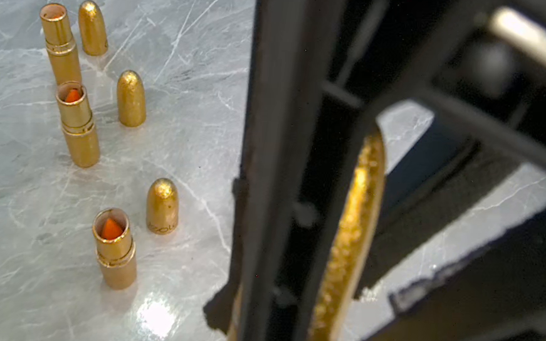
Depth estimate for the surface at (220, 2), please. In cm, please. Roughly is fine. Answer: ~37 cm
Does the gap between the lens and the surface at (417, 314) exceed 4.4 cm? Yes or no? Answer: Yes
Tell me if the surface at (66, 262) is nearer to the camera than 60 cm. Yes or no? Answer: Yes
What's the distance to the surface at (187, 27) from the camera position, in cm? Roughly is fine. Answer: ~34 cm
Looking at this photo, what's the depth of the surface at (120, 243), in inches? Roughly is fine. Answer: ~8 in
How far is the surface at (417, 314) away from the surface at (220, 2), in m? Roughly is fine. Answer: ~0.34 m
